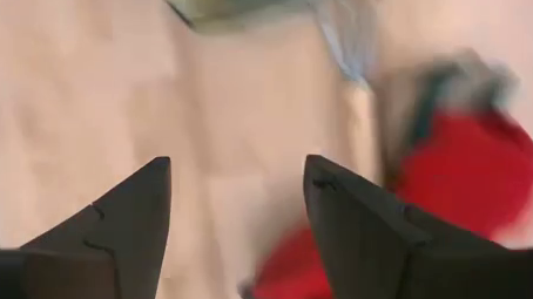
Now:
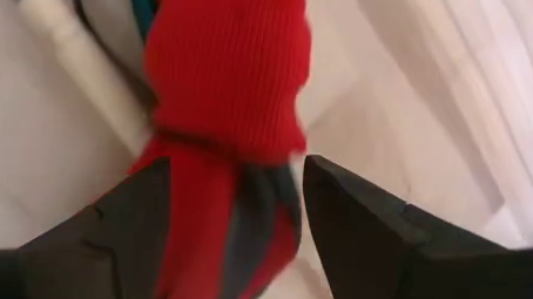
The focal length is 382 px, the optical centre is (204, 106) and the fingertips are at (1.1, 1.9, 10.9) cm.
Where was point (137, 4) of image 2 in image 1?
[416, 124]
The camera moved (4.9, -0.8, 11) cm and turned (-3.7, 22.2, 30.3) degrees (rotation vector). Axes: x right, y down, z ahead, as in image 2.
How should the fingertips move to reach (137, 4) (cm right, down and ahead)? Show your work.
Same point in image 1: (416, 124)
Lens distortion: small
Without the rotation = (416, 124) rotated by (3.7, -22.2, -30.3) degrees = (233, 38)
Disparity in x = 233 - 137 = 96 px
Pixels from centre = 233 - 204 = 29 px
Depth = (focal length * move right - pixels from centre * move ahead) / disparity = (382 * 4.9 - 29 * 11) / 96 = (1871.8 - 319) / 96 = 1552.8 / 96 = 16.2 cm
Right of the camera = (x - centre x) * depth / focal length = (137 - 204) * 16.2 / 382 = -2.8 cm
Down from the camera = (y - centre y) * depth / focal length = (4 - 106) * 16.2 / 382 = -4.3 cm
Offset = (right, down, depth) - fingertips = (-2.8, -4.3, 16.2) - (1.1, 1.9, 10.9) = (-3.9, -6.2, 5.3) cm
Would closing now pinch that exact spot? no
